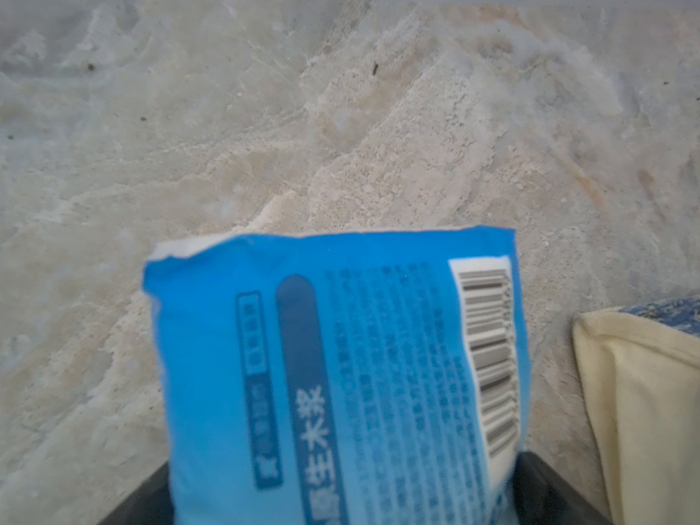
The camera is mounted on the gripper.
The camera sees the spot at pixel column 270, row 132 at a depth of 14.5 centimeters.
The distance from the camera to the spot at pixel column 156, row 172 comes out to 13.2 centimeters.
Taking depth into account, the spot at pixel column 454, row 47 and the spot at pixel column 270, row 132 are 10.4 centimeters apart.
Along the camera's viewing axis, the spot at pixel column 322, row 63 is 15.7 centimeters out.
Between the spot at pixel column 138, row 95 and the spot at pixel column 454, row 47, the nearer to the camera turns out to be the spot at pixel column 138, row 95.
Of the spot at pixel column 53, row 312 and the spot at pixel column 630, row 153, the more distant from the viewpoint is the spot at pixel column 630, row 153.
